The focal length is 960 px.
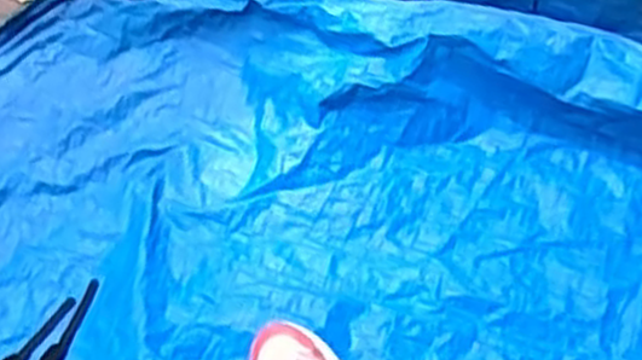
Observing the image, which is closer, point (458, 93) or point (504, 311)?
point (504, 311)

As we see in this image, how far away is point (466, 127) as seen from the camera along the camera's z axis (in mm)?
1241

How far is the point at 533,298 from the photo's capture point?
105.8 cm

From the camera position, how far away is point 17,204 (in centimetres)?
118.3

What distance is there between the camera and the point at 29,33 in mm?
1420

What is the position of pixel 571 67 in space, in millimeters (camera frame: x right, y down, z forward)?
(309, -140, 1217)

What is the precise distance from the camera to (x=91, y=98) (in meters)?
1.320

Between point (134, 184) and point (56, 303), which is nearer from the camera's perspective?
point (56, 303)

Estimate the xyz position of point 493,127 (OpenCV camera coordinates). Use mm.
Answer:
(219, -67, 1242)

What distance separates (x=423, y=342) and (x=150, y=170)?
16.49 inches

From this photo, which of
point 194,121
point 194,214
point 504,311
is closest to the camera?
point 504,311

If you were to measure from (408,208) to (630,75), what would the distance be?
0.316 metres

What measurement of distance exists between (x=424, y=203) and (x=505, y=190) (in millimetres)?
100

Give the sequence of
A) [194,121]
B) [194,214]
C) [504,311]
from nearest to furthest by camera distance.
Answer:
[504,311] < [194,214] < [194,121]

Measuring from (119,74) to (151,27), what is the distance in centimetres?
9.2

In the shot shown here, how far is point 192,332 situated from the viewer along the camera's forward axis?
3.340ft

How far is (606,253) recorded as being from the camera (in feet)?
3.603

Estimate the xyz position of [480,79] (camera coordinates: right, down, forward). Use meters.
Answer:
(0.201, -0.128, 1.235)

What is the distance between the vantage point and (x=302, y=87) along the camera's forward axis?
4.176 ft

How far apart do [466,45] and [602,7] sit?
0.214 metres

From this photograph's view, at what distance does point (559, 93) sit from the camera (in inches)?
47.71

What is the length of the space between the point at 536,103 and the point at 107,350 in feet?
2.005

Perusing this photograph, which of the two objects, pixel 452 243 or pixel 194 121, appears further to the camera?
pixel 194 121
